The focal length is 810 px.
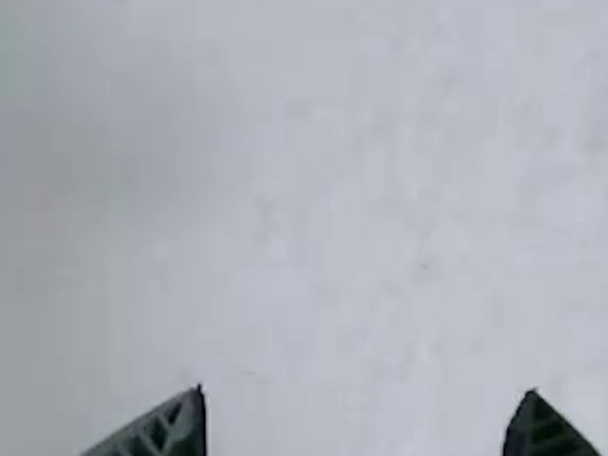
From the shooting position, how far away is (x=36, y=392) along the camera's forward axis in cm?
25.6

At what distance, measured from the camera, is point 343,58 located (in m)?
0.253

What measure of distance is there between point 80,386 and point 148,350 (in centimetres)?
2.6

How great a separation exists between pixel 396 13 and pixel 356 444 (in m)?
0.130

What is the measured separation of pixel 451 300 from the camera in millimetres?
242

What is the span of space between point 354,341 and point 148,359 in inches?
2.55

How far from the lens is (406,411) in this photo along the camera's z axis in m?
0.241

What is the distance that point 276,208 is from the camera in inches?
9.89

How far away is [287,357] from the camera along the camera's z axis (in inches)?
9.72

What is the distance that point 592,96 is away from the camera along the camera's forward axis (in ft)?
0.796

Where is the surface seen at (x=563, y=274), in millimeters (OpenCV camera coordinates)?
(74, 14, 239)

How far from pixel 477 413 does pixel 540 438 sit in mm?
129

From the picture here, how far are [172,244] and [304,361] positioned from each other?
0.181 feet

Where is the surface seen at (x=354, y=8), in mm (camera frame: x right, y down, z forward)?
(15, -67, 254)

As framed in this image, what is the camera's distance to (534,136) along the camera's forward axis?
0.799 feet

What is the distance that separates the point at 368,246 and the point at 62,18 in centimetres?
12.4

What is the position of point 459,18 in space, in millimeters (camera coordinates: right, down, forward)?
(46, -62, 250)

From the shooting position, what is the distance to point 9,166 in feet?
0.865
